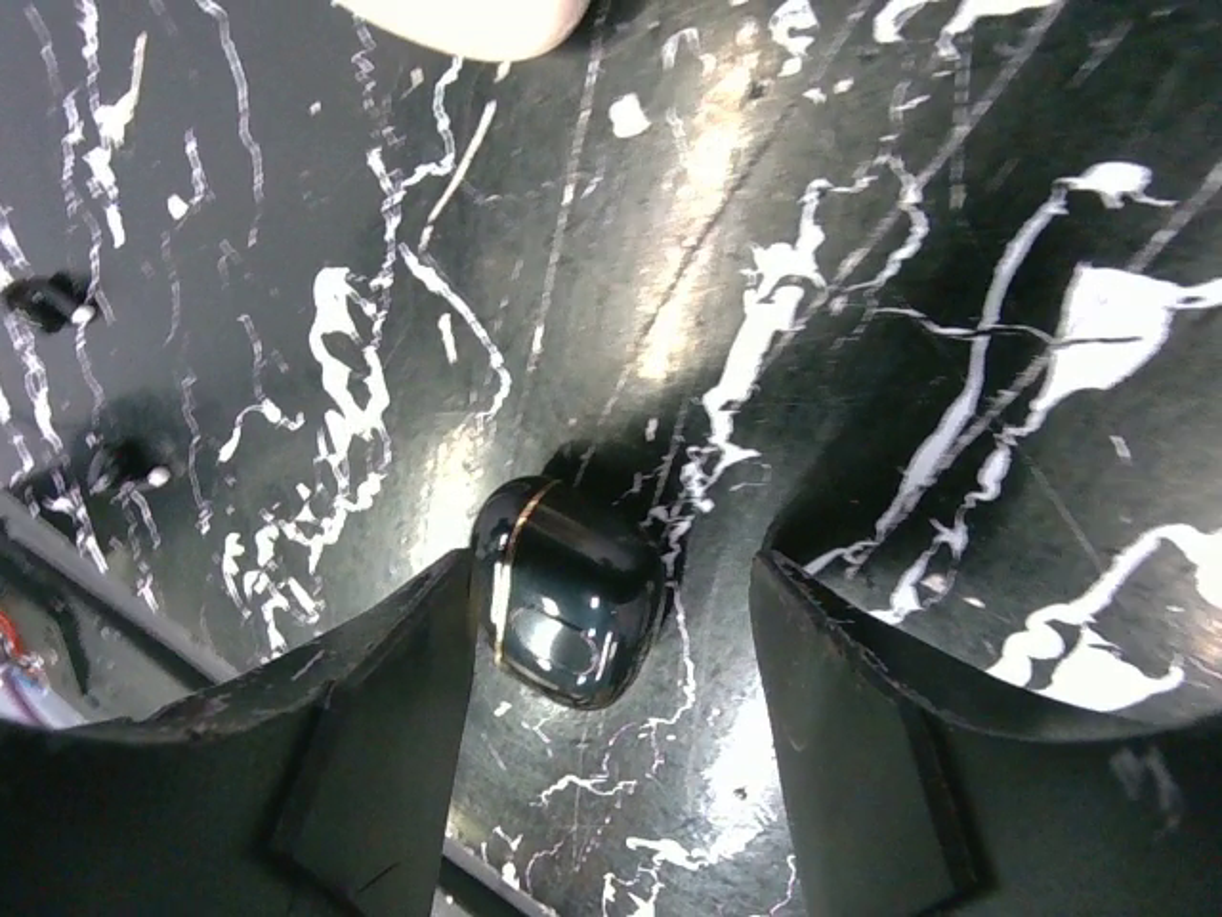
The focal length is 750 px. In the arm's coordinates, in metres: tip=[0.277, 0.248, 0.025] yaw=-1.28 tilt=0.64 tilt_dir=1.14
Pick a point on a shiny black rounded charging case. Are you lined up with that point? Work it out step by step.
Shiny black rounded charging case: at (566, 581)
Spot straight below the gripper: (609, 564)
Gap right in the picture ≈ -0.005 m
Gap up in the picture ≈ 0.000 m
Picture right, in the arm's axes = (cos(yaw), sin(yaw)) = (cos(-1.28), sin(-1.28)) = (0.287, -0.958)
Picture up, in the arm's axes = (-sin(yaw), cos(yaw)) = (0.958, 0.287)
Move = gap right · picture right + gap up · picture up = -0.005 · (0.287, -0.958) + 0.000 · (0.958, 0.287) = (-0.001, 0.005) m
New position = tip + move = (0.277, 0.248) + (-0.001, 0.005) = (0.276, 0.253) m
Length of the move = √((-0.001)² + 0.005²) = 0.005 m
Lined up (within 0.02 m)? 0.005 < 0.02, so yes
